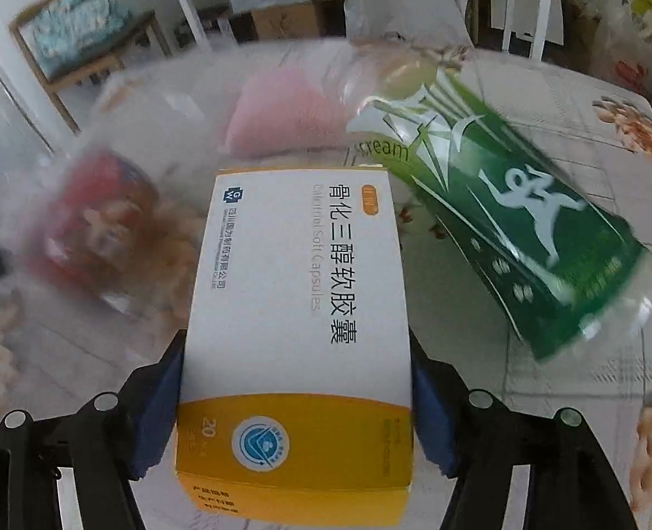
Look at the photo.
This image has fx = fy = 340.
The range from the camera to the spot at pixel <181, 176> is 22.9 centimeters.
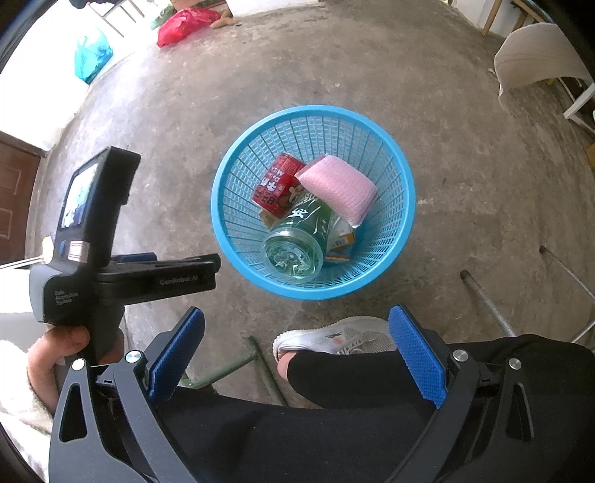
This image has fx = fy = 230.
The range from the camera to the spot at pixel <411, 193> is 23.3 centimeters.
